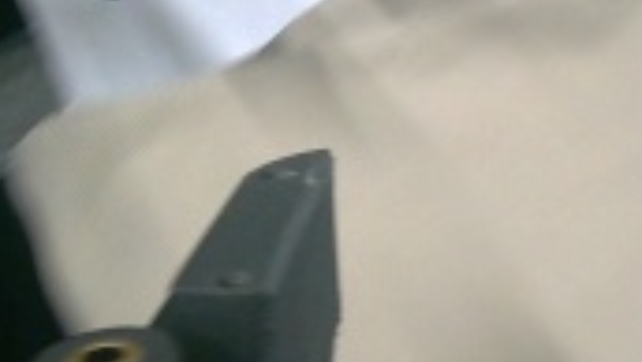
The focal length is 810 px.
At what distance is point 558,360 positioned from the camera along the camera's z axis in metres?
0.162

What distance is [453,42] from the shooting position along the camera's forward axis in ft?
0.792

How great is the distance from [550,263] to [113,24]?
0.587 feet

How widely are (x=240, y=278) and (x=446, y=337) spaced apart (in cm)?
10.7

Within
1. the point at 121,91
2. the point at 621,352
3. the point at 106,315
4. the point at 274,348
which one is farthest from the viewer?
the point at 121,91

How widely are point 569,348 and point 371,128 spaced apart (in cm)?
8.7

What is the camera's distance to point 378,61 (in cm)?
24.3

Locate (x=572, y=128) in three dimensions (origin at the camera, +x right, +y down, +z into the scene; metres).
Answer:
(0.066, -0.014, 0.207)

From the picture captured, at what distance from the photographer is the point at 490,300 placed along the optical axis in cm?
17.7

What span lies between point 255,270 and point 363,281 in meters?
0.116

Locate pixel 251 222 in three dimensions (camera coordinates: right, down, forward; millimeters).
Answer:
(-7, 4, 85)

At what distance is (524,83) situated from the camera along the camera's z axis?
0.730 feet

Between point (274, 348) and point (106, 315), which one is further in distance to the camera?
point (106, 315)

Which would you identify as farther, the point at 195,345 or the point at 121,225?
the point at 121,225

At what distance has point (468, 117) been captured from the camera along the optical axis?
21.9cm

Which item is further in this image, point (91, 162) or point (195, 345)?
point (91, 162)

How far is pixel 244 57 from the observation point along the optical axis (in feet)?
0.852

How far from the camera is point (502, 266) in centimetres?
18.3

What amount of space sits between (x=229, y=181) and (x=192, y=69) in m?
0.058

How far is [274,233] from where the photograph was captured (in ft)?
0.268

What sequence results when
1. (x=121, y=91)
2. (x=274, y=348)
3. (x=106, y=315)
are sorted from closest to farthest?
(x=274, y=348) → (x=106, y=315) → (x=121, y=91)

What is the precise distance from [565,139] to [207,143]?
9.8 centimetres

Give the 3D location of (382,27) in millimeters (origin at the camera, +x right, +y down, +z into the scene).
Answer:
(20, -47, 254)
